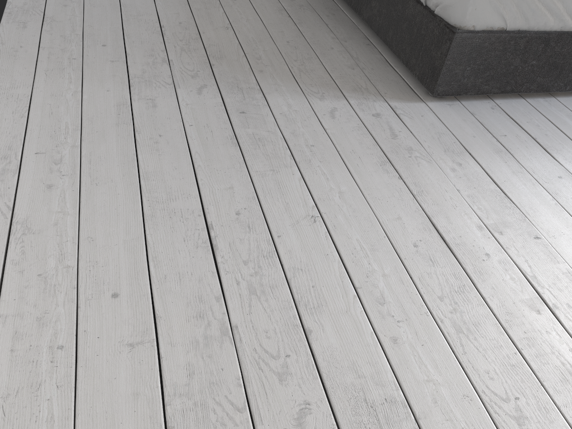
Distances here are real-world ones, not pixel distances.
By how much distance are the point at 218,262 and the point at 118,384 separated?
403 millimetres

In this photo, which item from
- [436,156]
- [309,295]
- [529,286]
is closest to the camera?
[309,295]

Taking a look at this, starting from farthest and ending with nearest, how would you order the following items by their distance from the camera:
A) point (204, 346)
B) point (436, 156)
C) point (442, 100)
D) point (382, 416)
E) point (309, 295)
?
point (442, 100)
point (436, 156)
point (309, 295)
point (204, 346)
point (382, 416)

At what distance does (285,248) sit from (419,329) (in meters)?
0.42

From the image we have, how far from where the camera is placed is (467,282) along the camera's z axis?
139 centimetres

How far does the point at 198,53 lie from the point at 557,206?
1586mm

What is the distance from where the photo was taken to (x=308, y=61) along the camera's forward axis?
230 centimetres

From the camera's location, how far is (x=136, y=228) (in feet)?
4.57

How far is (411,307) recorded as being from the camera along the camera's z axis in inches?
51.3

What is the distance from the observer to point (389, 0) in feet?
7.80

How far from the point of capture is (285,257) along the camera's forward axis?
54.3 inches

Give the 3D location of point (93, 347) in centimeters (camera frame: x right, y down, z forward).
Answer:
(-43, 30, 111)

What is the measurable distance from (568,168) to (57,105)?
1.92 m

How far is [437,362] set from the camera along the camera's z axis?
1191 millimetres

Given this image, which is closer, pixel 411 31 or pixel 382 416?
pixel 382 416

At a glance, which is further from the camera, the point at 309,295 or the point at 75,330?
the point at 309,295

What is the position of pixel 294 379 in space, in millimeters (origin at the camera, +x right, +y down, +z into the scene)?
(18, 375, 1112)

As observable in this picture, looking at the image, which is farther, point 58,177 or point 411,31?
point 411,31

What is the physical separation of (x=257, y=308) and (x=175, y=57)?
4.48 feet

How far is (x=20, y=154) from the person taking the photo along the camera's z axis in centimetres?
156

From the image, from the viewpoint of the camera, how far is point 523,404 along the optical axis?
114 centimetres

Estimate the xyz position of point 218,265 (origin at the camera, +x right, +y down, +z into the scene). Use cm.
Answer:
(-18, 14, 133)

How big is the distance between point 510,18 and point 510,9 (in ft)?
0.13
